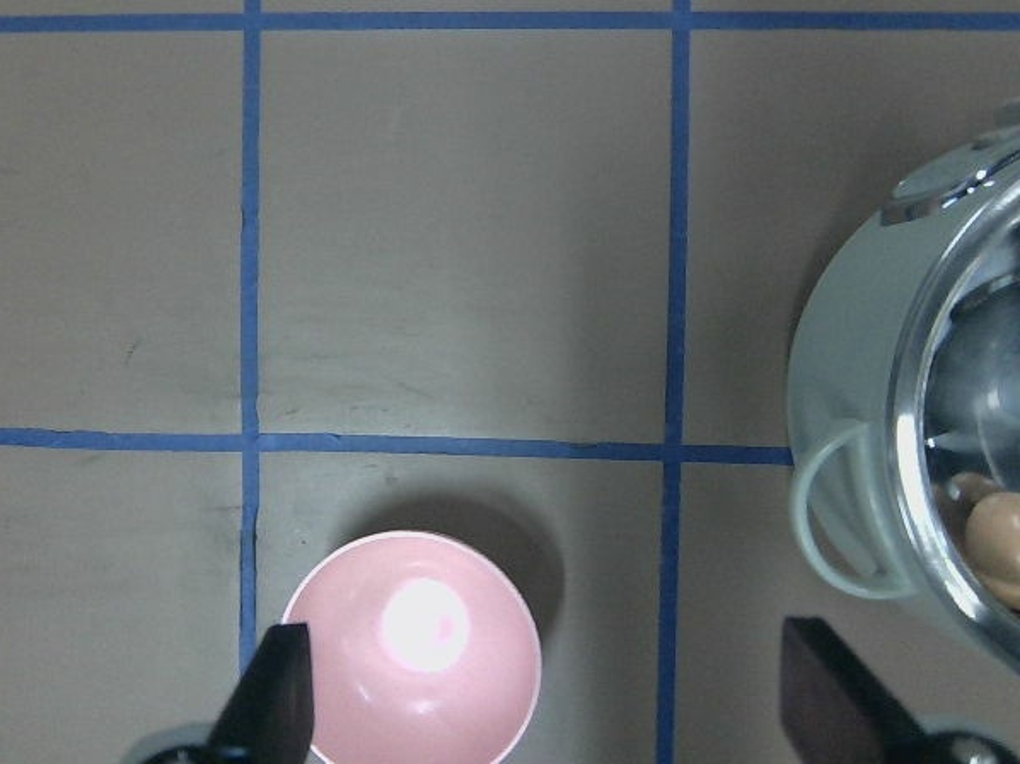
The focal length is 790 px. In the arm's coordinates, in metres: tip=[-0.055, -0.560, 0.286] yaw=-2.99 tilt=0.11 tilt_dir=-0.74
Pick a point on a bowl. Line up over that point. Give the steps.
Bowl: pixel (427, 657)
Where the gripper would land: (535, 447)
Gap right in the picture ≈ -0.062 m
Gap up in the picture ≈ -0.118 m
Picture right, in the arm's axes = (cos(yaw), sin(yaw)) = (cos(-2.99), sin(-2.99)) = (-0.989, -0.151)
Picture up, in the arm's axes = (-sin(yaw), cos(yaw)) = (0.151, -0.989)
Move = gap right × picture right + gap up × picture up = -0.062 × (-0.989, -0.151) + (-0.118) × (0.151, -0.989) = (0.043, 0.126) m
Goal = tip + move = (-0.055, -0.560) + (0.043, 0.126) = (-0.012, -0.434) m
Length of the move = √(0.043² + 0.126²) = 0.133 m
Lined up before moving (within 0.02 m)? 0.133 ≥ 0.02, so no
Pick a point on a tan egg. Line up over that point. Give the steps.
Tan egg: pixel (995, 517)
Where the gripper would land: (535, 447)
Gap right in the picture ≈ 0.214 m
Gap up in the picture ≈ -0.025 m
Picture right, in the arm's axes = (cos(yaw), sin(yaw)) = (cos(-2.99), sin(-2.99)) = (-0.989, -0.151)
Picture up, in the arm's axes = (-sin(yaw), cos(yaw)) = (0.151, -0.989)
Move = gap right × picture right + gap up × picture up = 0.214 × (-0.989, -0.151) + (-0.025) × (0.151, -0.989) = (-0.215, -0.008) m
Goal = tip + move = (-0.055, -0.560) + (-0.215, -0.008) = (-0.270, -0.568) m
Length of the move = √((-0.215)² + (-0.008)²) = 0.215 m
Lined up before moving (within 0.02 m)? 0.215 ≥ 0.02, so no
